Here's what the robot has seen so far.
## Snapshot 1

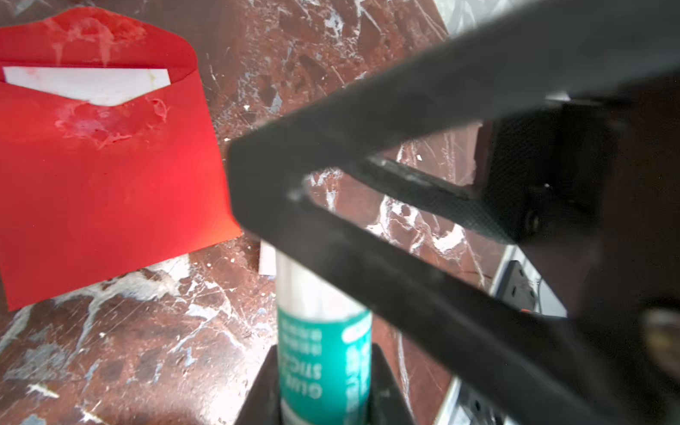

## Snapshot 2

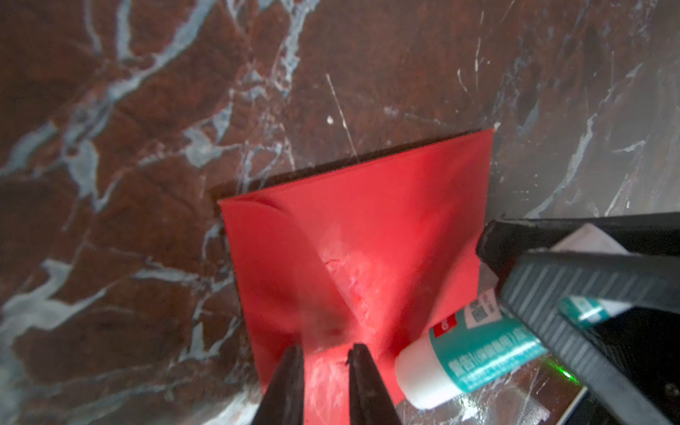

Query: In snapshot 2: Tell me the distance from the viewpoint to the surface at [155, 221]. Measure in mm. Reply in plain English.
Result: The distance from the camera to the surface at [155, 221] comes out to 67 mm.
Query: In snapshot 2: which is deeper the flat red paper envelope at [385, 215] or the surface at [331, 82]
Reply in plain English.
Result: Comparing how far the flat red paper envelope at [385, 215] and the surface at [331, 82] are from the camera, the farther is the flat red paper envelope at [385, 215].
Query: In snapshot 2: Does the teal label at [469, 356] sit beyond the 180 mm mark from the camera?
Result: no
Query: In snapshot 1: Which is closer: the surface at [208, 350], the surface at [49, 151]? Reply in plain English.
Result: Out of the surface at [208, 350] and the surface at [49, 151], closest to the camera is the surface at [49, 151].
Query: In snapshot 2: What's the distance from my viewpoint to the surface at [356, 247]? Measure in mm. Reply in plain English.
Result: The camera is separated from the surface at [356, 247] by 101 mm.
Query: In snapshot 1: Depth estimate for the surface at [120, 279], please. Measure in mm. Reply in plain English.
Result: The estimated depth of the surface at [120, 279] from the camera is 151 mm.
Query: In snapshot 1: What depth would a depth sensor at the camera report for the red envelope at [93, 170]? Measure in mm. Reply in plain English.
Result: The z-distance from the camera to the red envelope at [93, 170] is 146 mm.
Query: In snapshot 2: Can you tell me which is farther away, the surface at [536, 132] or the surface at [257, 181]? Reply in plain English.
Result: Between the surface at [257, 181] and the surface at [536, 132], the one that lies farther from the camera is the surface at [536, 132].
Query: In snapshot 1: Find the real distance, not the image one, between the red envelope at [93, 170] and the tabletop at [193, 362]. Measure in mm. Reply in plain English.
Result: Taking depth into account, the red envelope at [93, 170] and the tabletop at [193, 362] are 114 mm apart.
